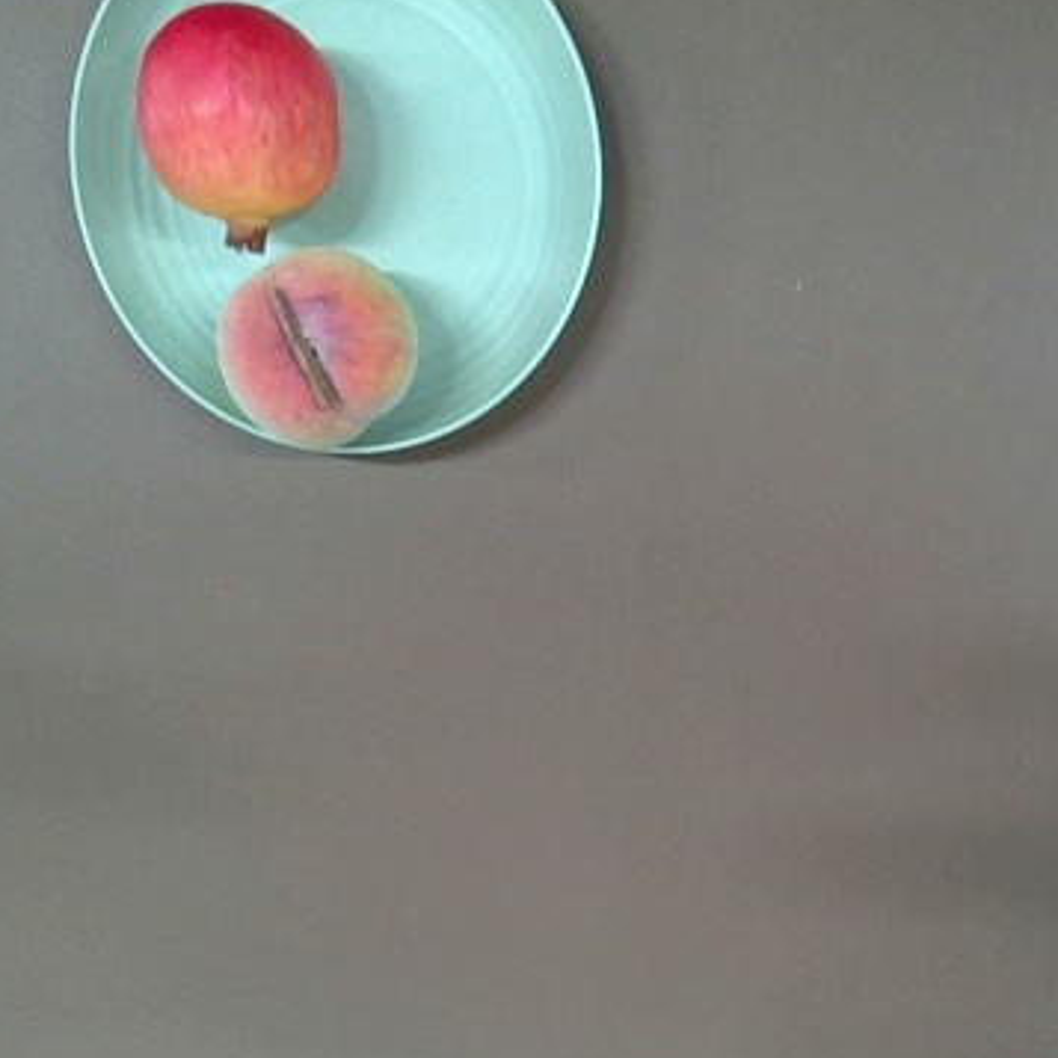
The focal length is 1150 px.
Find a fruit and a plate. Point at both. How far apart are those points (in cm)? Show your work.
Fruit: pixel (238, 108), depth ~ 43.9 cm
Plate: pixel (469, 182), depth ~ 49.8 cm
Gap in the image plane ~ 8.1 cm
Depth gap = 49.8 - 43.9 = 5.9 cm
Total distance = sqrt(gap in the image plane**2 + depth gap**2) = sqrt(8.1**2 + 5.9**2) = 10.0 cm
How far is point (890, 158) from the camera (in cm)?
48.3
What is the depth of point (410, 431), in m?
0.51
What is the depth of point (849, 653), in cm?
54.2
